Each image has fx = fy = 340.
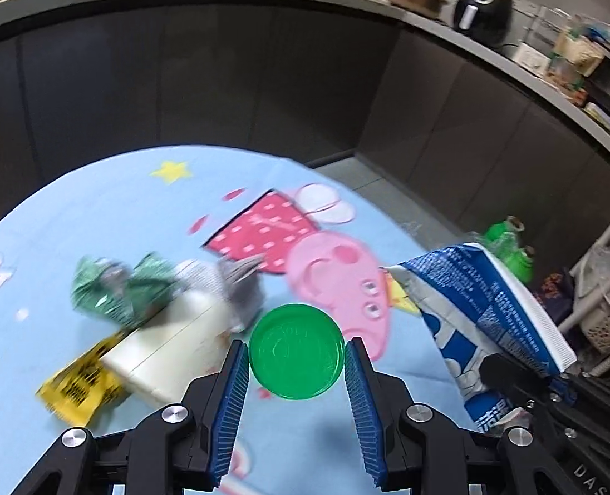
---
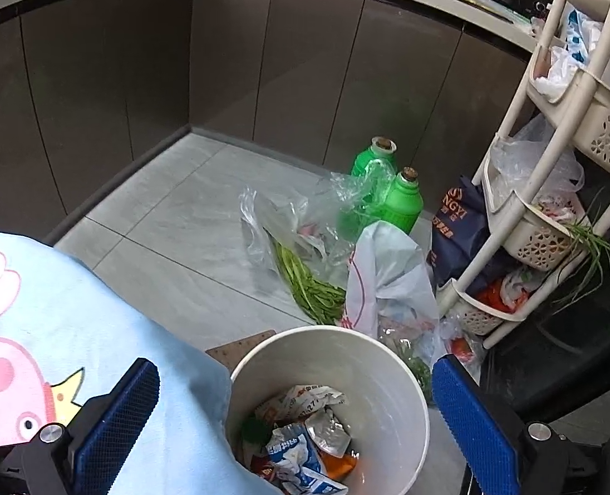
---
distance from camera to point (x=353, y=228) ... 0.851 metres.
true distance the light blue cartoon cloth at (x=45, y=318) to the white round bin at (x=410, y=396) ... 0.335 metres.
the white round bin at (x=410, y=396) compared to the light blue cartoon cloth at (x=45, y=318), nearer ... The light blue cartoon cloth.
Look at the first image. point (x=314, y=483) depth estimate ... 0.206 metres.
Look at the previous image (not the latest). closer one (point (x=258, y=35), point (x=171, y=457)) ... Point (x=171, y=457).
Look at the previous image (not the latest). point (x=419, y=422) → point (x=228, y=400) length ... 0.049 metres.
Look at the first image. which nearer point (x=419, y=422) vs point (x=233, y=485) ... Point (x=419, y=422).
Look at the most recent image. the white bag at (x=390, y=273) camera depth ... 0.801 metres.
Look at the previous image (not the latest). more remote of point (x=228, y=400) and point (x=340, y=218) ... Point (x=340, y=218).
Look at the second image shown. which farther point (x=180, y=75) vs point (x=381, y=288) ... Point (x=180, y=75).
